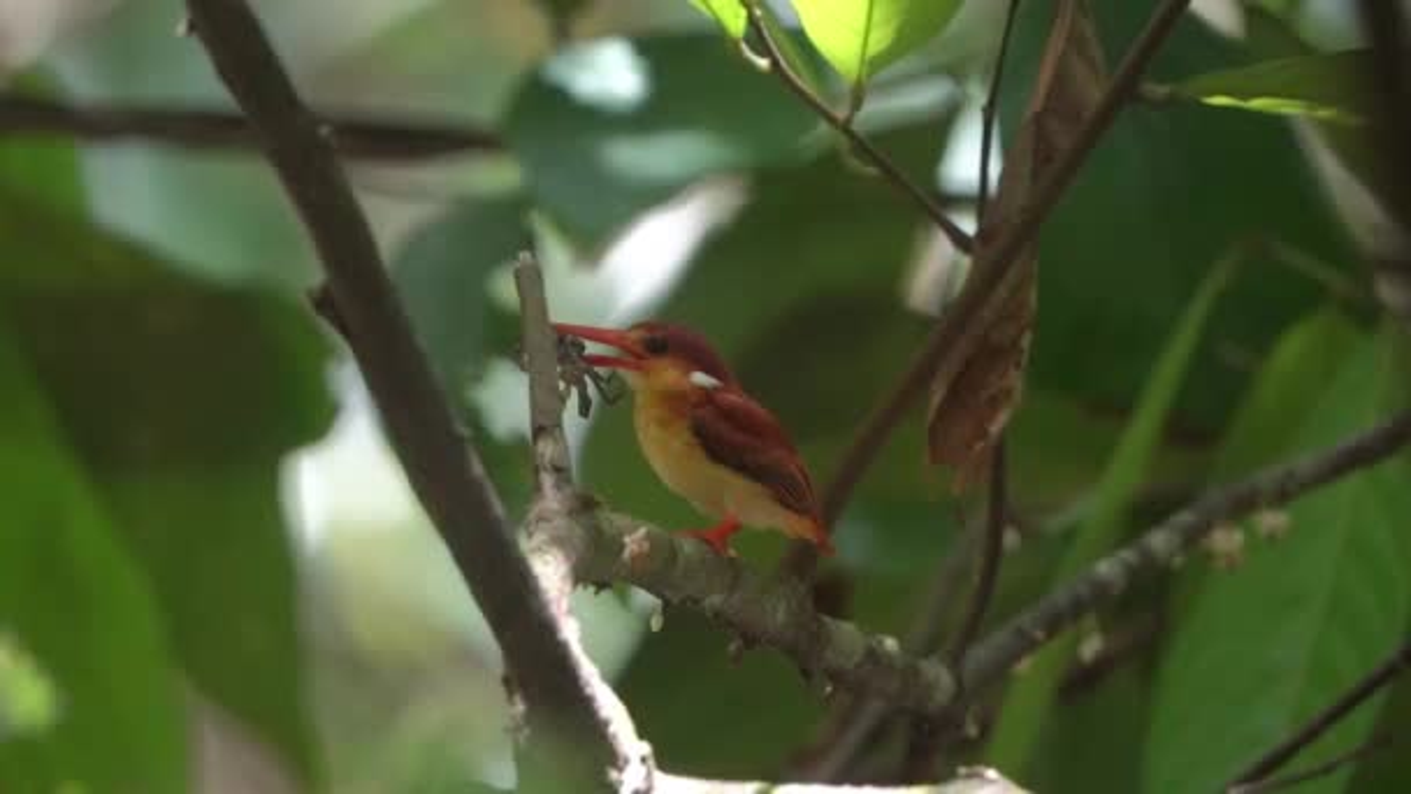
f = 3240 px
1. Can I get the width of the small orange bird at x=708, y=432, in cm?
It measures about 4.2cm.
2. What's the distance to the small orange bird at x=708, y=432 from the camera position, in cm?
About 113.8cm.
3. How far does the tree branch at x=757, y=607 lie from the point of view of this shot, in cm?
It's 108.8cm away.
